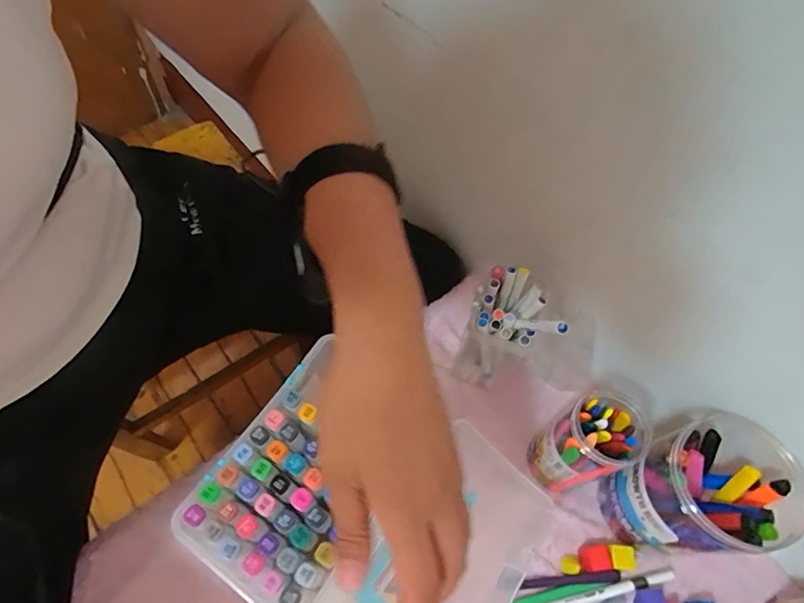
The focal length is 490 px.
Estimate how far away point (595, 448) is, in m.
0.415
